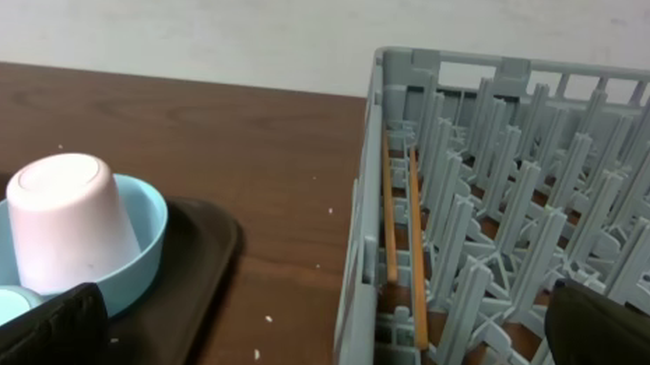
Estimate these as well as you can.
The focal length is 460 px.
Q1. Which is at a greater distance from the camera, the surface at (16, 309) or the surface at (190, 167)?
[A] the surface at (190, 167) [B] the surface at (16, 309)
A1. A

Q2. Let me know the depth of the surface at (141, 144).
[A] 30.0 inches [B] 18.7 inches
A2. B

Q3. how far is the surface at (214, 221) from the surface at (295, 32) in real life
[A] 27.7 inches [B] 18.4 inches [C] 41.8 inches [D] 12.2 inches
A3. D

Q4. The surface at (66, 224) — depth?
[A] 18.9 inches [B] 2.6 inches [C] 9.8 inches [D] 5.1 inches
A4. C

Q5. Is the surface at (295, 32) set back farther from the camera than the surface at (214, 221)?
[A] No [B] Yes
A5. B

